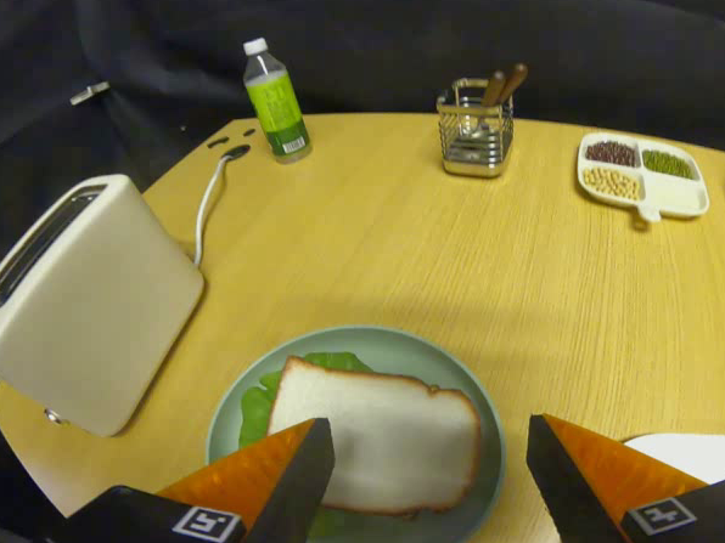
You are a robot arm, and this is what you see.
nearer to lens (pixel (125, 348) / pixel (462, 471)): pixel (462, 471)
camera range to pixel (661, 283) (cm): 28.8
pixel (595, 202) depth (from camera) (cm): 38.4
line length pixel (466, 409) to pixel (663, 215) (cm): 33.3
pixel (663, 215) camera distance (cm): 34.3
